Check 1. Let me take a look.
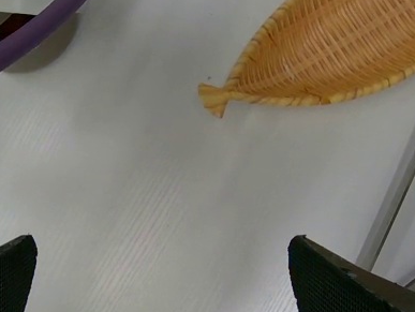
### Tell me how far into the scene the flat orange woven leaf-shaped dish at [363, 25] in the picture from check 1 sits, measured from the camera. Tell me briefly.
37 centimeters or so.

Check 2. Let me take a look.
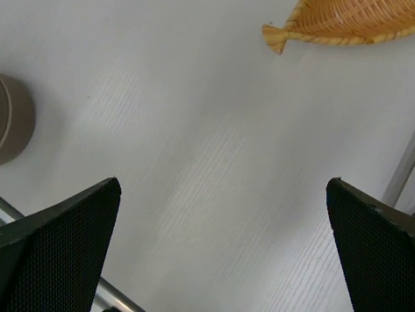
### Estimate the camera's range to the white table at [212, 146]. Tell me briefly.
Around 36 centimeters.

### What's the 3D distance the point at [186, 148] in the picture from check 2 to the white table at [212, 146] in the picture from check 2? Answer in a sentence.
They're about 3 centimeters apart.

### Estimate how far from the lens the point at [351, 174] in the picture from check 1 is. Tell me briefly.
Maybe 35 centimeters.

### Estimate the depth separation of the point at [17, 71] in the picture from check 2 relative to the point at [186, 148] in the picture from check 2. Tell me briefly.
6 centimeters.

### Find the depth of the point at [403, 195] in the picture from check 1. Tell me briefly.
Close to 35 centimeters.

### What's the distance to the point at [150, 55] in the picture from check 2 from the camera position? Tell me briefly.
Somewhere near 38 centimeters.

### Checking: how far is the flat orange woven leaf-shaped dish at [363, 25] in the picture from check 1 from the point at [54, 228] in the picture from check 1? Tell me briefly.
Just about 32 centimeters.

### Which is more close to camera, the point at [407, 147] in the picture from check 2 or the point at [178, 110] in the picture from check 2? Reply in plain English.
Looks like the point at [407, 147] in the picture from check 2.

